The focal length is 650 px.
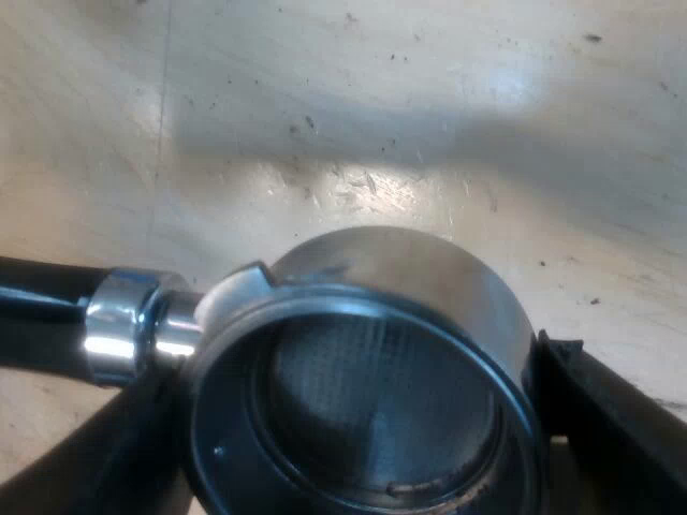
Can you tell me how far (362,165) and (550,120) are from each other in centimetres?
6.5

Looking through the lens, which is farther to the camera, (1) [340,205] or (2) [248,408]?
(1) [340,205]

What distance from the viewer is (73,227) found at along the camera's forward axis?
286 millimetres

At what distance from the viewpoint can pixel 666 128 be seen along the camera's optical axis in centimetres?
19.8

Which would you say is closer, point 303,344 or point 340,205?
point 303,344

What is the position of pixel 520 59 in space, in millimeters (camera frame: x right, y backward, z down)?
(52, -205, -65)

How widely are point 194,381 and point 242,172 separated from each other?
6.27 inches

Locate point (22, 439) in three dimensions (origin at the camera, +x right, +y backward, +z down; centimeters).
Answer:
(-17.1, -34.2, 8.8)

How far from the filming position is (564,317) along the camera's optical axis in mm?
227

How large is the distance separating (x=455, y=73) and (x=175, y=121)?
4.29 inches

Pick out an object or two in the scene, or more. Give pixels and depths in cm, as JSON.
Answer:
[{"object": "chrome collar", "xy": [122, 322], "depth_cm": 12.9}]

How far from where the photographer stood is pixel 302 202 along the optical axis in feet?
0.806

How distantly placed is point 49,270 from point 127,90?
0.136 meters

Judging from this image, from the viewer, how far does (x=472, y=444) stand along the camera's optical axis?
4.83 inches

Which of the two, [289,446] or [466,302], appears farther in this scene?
[289,446]

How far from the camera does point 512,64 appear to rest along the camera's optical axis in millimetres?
207

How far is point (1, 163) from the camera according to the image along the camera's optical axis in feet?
0.943

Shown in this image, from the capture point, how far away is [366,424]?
127 millimetres
